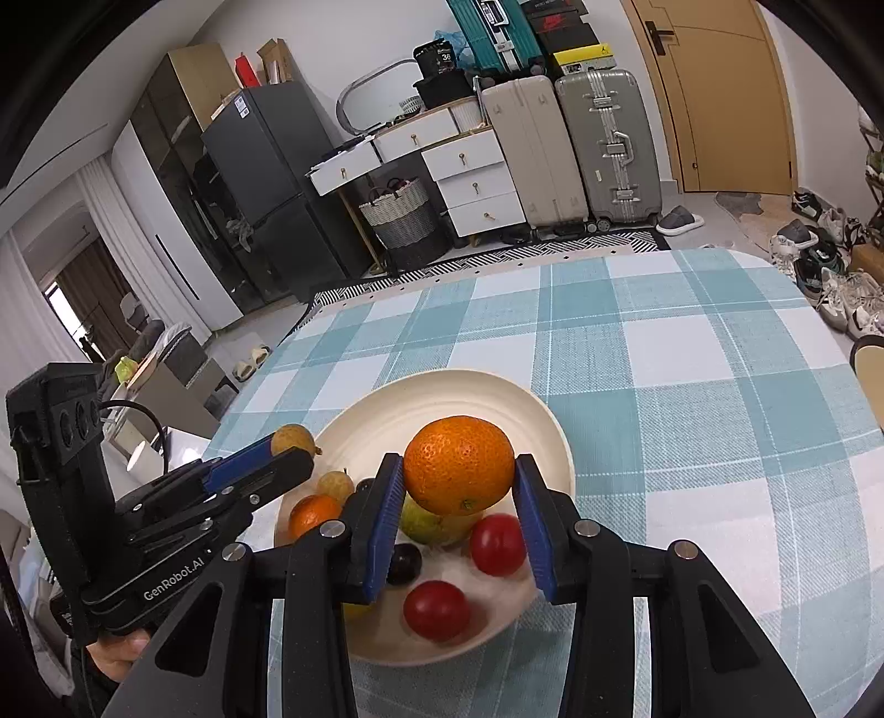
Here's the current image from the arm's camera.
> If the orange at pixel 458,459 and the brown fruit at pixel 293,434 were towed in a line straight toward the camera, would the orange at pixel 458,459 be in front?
Yes
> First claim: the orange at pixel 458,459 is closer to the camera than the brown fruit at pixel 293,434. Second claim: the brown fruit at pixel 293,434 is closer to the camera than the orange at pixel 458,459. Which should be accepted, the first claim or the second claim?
The first claim
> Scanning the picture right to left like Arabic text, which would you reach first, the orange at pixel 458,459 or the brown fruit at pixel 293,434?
The orange
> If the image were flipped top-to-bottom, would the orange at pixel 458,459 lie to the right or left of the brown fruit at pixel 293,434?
Right
